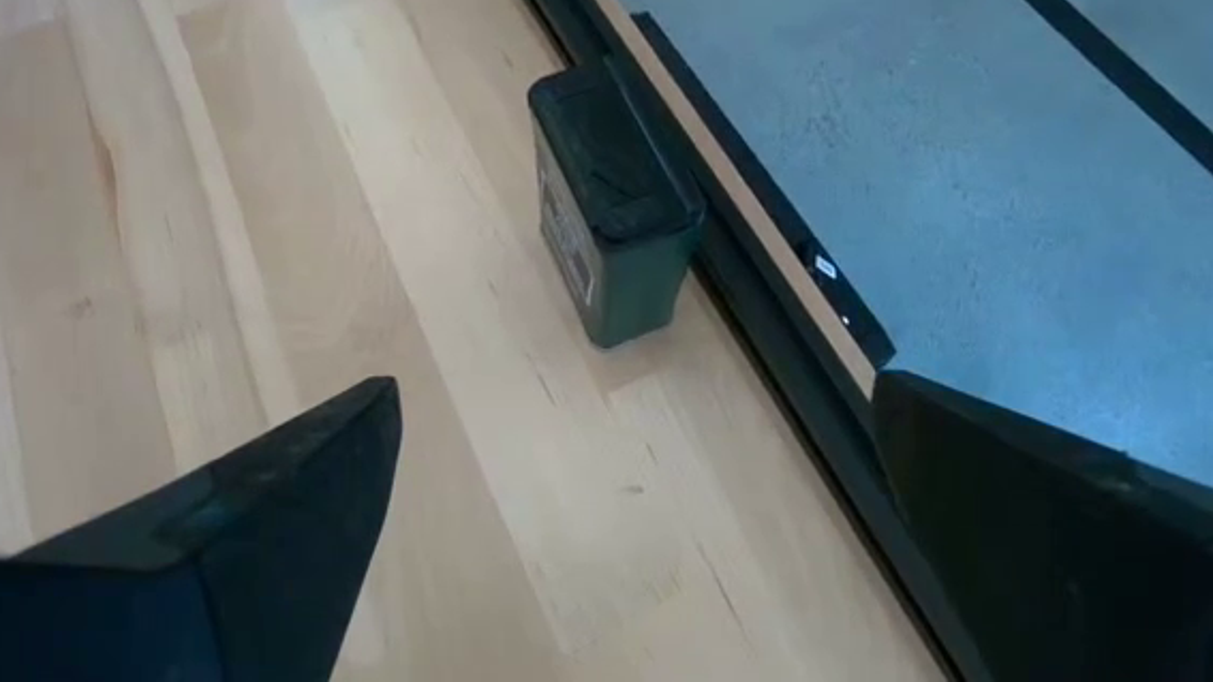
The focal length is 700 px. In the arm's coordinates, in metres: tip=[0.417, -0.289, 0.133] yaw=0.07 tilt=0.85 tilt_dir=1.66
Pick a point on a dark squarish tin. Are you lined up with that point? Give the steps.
Dark squarish tin: pixel (615, 206)
Spot straight below the gripper: (607, 543)
Offset right in the picture ≈ 0.001 m
Offset up in the picture ≈ 0.071 m
Picture right, in the arm's axes = (cos(yaw), sin(yaw)) = (cos(0.07), sin(0.07)) = (0.998, 0.070)
Picture up, in the arm's axes = (-sin(yaw), cos(yaw)) = (-0.070, 0.998)
Move = offset right × picture right + offset up × picture up = 0.001 × (0.998, 0.070) + 0.071 × (-0.070, 0.998) = (-0.004, 0.071) m
Goal = tip + move = (0.417, -0.289) + (-0.004, 0.071) = (0.413, -0.218) m
Distance to move = √((-0.004)² + 0.071²) = 0.071 m
Lined up (within 0.02 m)? 0.071 ≥ 0.02, so no
